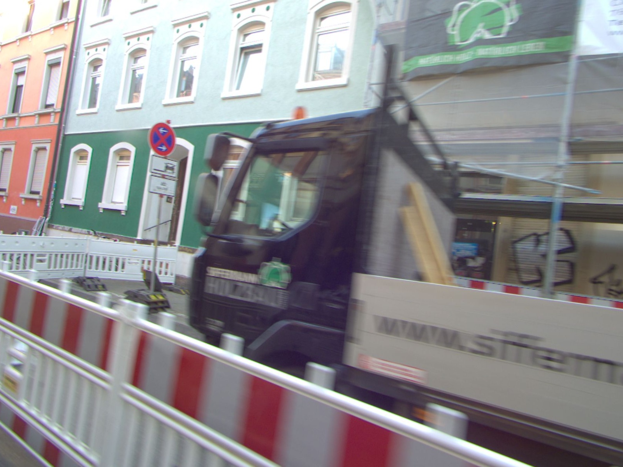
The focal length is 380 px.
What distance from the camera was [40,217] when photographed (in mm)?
13942

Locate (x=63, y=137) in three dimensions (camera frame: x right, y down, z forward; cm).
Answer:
(-910, -339, 1388)

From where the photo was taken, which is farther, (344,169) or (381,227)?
(344,169)

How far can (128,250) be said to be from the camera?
962cm

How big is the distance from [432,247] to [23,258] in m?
8.79

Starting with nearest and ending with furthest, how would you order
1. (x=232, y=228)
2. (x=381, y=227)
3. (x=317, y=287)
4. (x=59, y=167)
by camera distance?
(x=381, y=227) < (x=317, y=287) < (x=232, y=228) < (x=59, y=167)

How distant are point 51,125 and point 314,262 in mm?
15952

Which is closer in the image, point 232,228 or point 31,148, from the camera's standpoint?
point 232,228

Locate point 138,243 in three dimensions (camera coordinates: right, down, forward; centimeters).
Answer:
(-509, 28, 1118)

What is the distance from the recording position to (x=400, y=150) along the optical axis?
2.50 metres

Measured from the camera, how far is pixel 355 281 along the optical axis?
2.33 meters

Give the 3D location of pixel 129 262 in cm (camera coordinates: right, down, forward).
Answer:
(-463, 71, 963)

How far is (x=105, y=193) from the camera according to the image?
40.5 feet

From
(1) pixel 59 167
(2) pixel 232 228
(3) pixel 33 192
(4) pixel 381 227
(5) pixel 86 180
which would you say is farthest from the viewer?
(3) pixel 33 192

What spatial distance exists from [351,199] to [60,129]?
15.5 m

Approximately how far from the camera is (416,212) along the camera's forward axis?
2704mm

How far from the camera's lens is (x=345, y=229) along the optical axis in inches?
99.6

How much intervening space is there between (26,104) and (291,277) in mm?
18383

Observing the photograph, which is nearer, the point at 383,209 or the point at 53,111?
the point at 383,209

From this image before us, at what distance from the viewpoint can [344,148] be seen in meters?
2.63

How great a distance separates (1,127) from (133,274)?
12814 millimetres

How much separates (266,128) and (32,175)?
52.7 feet

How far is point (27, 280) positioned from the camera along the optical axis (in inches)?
314
